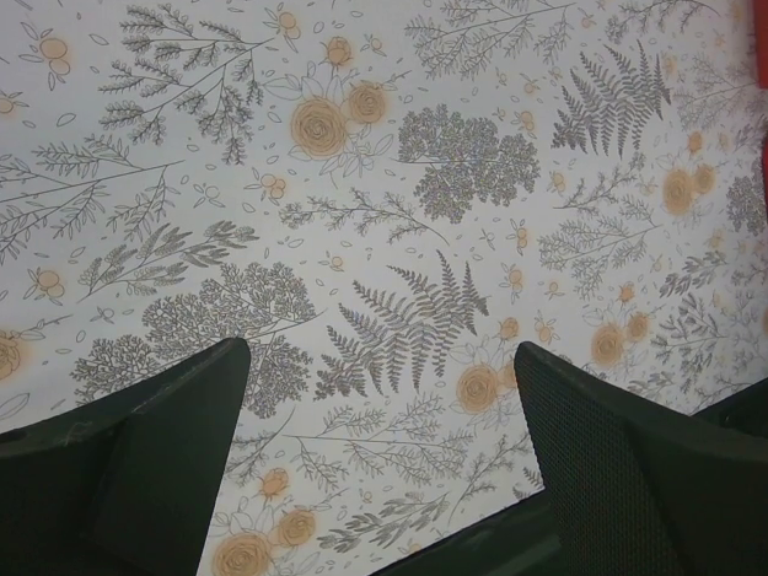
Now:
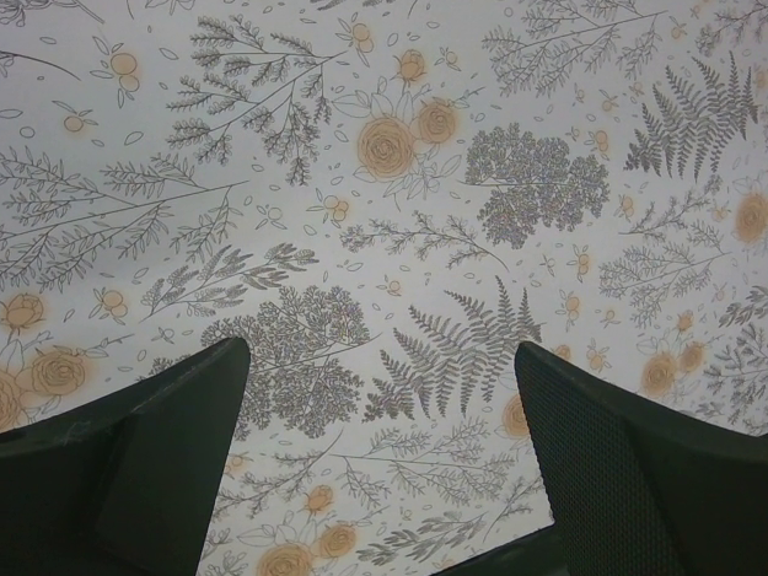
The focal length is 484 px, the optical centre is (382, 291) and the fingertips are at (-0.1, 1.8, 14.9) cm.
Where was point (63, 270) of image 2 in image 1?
out of view
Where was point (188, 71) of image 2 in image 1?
[119, 56]
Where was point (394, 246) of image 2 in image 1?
[333, 222]
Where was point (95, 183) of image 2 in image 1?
[27, 164]
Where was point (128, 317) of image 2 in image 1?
[65, 297]
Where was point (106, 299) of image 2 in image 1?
[41, 279]
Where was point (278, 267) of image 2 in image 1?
[218, 244]
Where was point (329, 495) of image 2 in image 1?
[285, 478]
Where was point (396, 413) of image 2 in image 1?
[348, 390]
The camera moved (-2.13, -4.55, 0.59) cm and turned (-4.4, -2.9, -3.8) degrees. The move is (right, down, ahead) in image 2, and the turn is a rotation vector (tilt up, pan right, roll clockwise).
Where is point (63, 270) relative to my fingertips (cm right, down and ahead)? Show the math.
Same point in image 1: out of view, so can't triangulate
Depth by eye ≈ 26.7 cm
Right of the camera ≈ -17.9 cm
Down from the camera ≈ -1.2 cm
From the fingertips = (right, down, depth) − fingertips = (-17.9, -1.2, 26.7) − (-0.1, 1.8, 14.9) = (-17.8, -3.0, 11.8) cm
Between the fingers? no
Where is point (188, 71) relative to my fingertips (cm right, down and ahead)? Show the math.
Same point in image 1: (119, 56)
Lens distortion: small
With the camera's turn undone = (119, 56) rotated by (4.4, 2.9, 3.8) degrees = (157, -2)
Shift in y = -2 − 71 = -73 px
Pixels from centre = -2 − 291 = -293 px
Depth = (focal length × move down − pixels from centre × move ahead) / shift = (484 × (-4.55) − (-293) × 0.59) / (-73) = (-2202.2 − (-172.87)) / (-73) = -2029.33 / (-73) = 27.8 cm
Right of the camera ≈ -11.3 cm
Down from the camera ≈ -12.8 cm
From the fingertips = (right, down, depth) − fingertips = (-11.3, -12.8, 27.8) − (-0.1, 1.8, 14.9) = (-11.2, -14.6, 12.9) cm
Between the fingers? no
